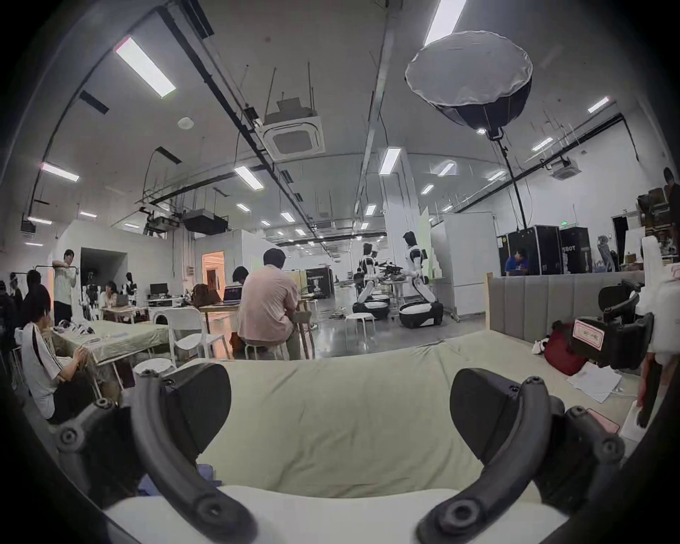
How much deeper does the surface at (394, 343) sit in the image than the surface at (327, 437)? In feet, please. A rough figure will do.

7ft

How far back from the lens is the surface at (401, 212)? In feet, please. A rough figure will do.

19ft

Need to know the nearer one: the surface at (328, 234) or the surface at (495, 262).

the surface at (495, 262)

